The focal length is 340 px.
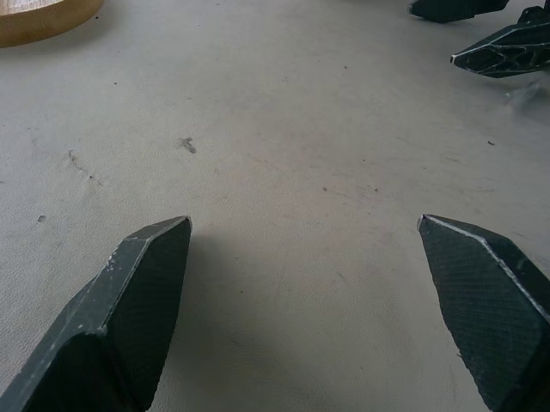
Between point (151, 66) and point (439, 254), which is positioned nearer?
point (439, 254)

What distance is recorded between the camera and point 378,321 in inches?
3.83

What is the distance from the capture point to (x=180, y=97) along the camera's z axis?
14.8 centimetres

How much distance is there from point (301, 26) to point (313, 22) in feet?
0.036

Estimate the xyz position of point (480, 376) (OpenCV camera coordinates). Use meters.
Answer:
(0.044, 0.036, 0.071)

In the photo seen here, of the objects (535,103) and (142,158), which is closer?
(142,158)

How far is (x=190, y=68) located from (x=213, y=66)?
0.011 meters

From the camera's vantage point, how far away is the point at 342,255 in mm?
110

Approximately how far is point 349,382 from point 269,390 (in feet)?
0.068

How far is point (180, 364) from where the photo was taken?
8.4 cm

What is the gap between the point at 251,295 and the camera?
0.098 meters

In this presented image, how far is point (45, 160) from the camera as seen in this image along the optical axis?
117 mm

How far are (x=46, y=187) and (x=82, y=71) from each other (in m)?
0.069

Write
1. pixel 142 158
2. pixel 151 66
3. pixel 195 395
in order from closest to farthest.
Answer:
pixel 195 395 → pixel 142 158 → pixel 151 66

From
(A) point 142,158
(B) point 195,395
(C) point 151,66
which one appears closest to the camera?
(B) point 195,395

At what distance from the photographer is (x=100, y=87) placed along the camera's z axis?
0.146 metres

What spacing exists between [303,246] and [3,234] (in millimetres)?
91

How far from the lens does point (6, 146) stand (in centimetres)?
11.9

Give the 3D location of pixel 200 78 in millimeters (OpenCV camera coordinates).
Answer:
(-35, -61, 159)

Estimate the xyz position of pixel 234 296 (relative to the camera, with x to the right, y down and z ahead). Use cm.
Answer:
(-1.2, 2.6, 9.7)

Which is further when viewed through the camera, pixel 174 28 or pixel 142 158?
pixel 174 28

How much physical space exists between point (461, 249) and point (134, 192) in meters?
0.099

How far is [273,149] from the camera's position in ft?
0.445
